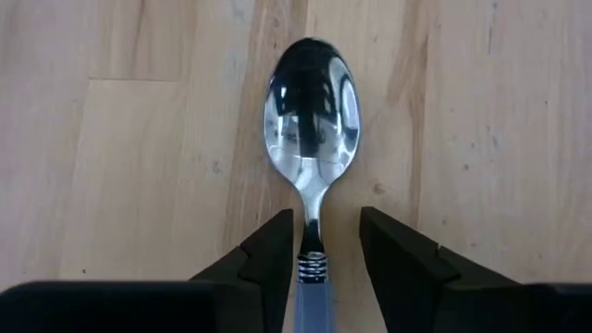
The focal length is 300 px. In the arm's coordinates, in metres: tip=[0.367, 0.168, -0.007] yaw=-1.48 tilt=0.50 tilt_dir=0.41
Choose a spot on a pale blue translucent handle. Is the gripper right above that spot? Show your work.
Pale blue translucent handle: at (314, 310)
Going straight down, the gripper lands at: (325, 218)
Error right in the picture ≈ -0.003 m
Error up in the picture ≈ -0.028 m
Picture right, in the arm's axes = (cos(yaw), sin(yaw)) = (cos(-1.48), sin(-1.48)) = (0.091, -0.996)
Picture up, in the arm's axes = (-sin(yaw), cos(yaw)) = (0.996, 0.091)
Move = error right * picture right + error up * picture up = -0.003 * (0.091, -0.996) + (-0.028) * (0.996, 0.091) = (-0.028, 0.000) m
Target = tip + move = (0.367, 0.168) + (-0.028, 0.000) = (0.339, 0.168) m
Length of the move = sqrt((-0.028)^2 + 0.000^2) = 0.028 m
Lined up (within 0.02 m)? 0.028 >= 0.02, so no
